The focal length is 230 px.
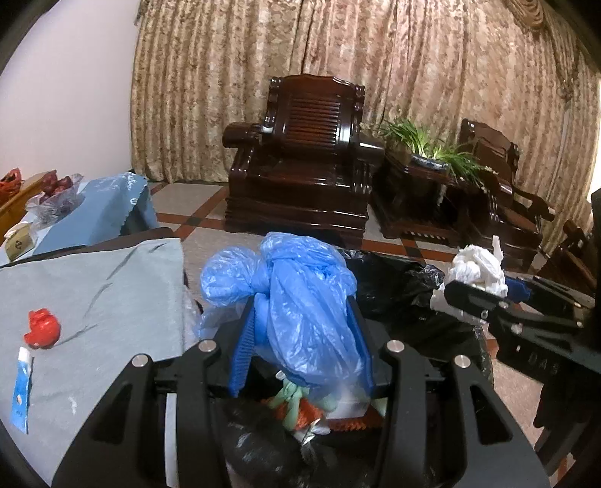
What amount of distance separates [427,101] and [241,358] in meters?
2.094

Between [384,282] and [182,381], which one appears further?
[384,282]

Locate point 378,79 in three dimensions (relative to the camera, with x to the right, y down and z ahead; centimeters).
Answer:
(61.4, -130.4, 143.2)

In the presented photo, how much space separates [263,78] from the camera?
1.524 metres

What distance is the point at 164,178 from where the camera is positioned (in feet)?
6.718

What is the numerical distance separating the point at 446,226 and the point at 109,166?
9.904 feet

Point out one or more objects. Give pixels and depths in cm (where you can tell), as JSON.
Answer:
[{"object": "red bag", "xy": [42, 326]}, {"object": "blue-white tube", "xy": [21, 390]}, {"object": "black-lined trash bin", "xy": [391, 290], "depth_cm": 33.7}, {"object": "dark wooden armchair", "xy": [300, 168], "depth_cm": 138.7}, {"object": "knotted blue plastic bag", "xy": [300, 301], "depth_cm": 10.4}, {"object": "plant stand", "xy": [425, 175], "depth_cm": 123.1}]

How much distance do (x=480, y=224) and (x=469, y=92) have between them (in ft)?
3.945

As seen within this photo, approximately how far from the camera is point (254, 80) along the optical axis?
5.089 ft

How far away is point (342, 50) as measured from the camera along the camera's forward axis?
133.6 cm

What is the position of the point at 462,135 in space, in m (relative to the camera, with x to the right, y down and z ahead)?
(1.390, -0.941, 1.489)

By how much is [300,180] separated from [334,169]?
410 mm

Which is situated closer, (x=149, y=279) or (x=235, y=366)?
(x=235, y=366)

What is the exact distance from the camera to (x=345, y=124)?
151.2cm

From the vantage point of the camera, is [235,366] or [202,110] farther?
[202,110]

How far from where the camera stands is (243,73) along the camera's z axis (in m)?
1.550

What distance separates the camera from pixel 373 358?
0.232 ft

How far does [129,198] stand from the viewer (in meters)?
0.744
